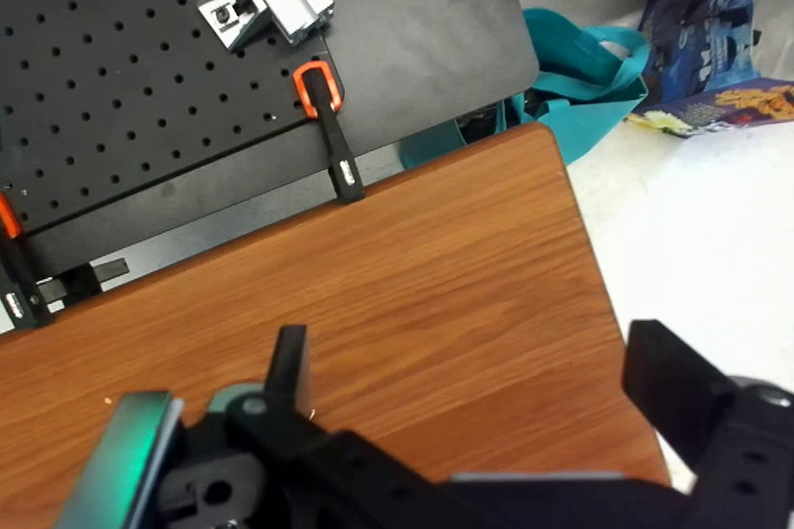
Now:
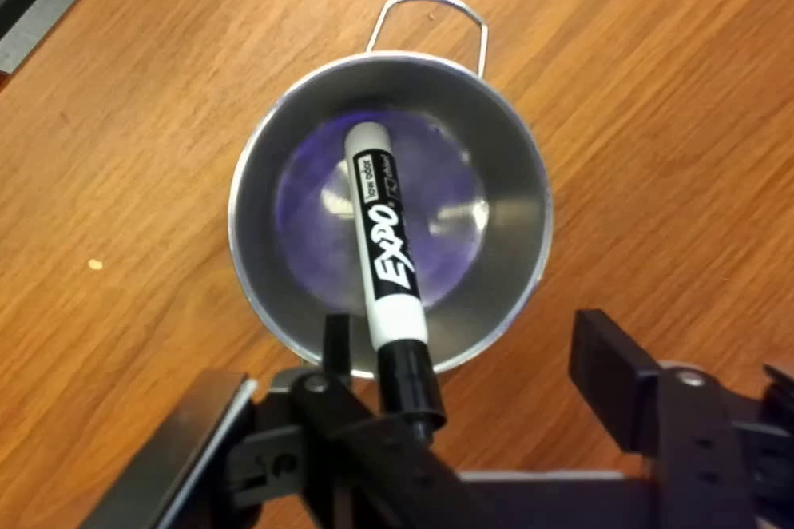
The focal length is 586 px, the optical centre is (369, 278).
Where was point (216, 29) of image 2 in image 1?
[216, 322]
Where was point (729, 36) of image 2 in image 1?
[439, 416]
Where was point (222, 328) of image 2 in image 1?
hidden
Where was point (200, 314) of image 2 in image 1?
hidden
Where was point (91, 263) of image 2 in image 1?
[110, 397]
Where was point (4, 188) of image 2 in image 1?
[83, 349]
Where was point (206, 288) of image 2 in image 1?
hidden
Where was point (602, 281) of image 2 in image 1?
hidden
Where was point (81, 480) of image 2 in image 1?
[57, 494]
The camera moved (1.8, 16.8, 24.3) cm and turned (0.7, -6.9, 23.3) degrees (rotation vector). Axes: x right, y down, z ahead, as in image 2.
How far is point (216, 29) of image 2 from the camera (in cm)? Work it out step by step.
In image 1: (216, 322)
Lens distortion: small
Without the rotation = (216, 322) rotated by (-0.7, 6.9, -23.3) degrees = (318, 370)
Shift in y = 370 − 29 = 341 px
Pixels from centre = 370 − 278 = 92 px
Depth = (focal length × move down − pixels from centre × move ahead) ÷ shift = (586 × 16.8 − 92 × 24.3) ÷ 341 = (9844.8 − 2235.6) ÷ 341 = 7609.2 ÷ 341 = 22.3 cm
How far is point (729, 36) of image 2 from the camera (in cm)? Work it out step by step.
In image 1: (439, 416)
Lens distortion: small
Without the rotation = (439, 416) rotated by (-0.7, 6.9, -23.3) degrees = (563, 373)
Shift in y = 373 − 36 = 337 px
Pixels from centre = 373 − 278 = 95 px
Depth = (focal length × move down − pixels from centre × move ahead) ÷ shift = (586 × 16.8 − 95 × 24.3) ÷ 337 = (9844.8 − 2308.5) ÷ 337 = 7536.3 ÷ 337 = 22.4 cm
